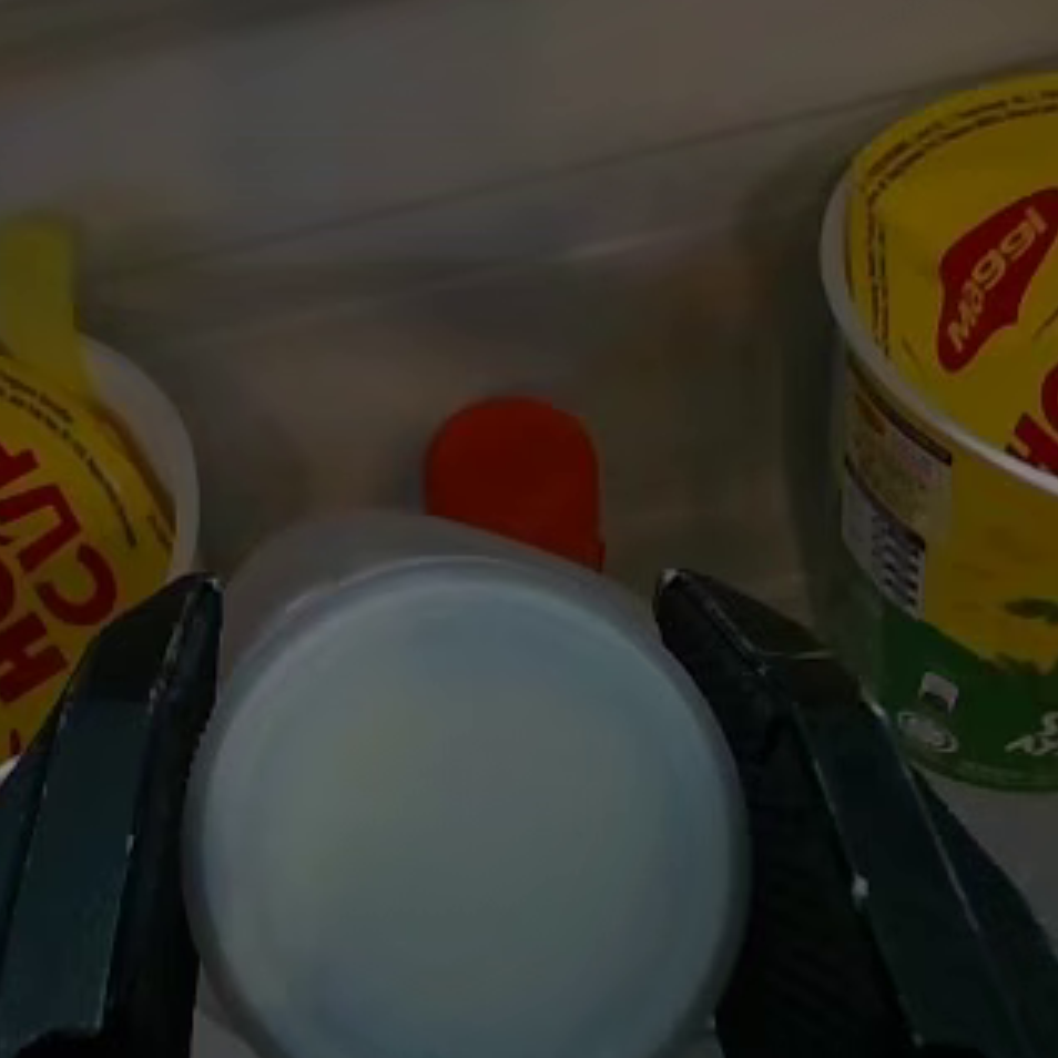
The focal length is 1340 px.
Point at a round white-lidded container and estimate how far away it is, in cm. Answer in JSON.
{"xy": [467, 826], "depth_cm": 8.2}
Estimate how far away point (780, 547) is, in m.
0.274
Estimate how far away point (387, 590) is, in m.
0.085
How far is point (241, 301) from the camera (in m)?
0.219
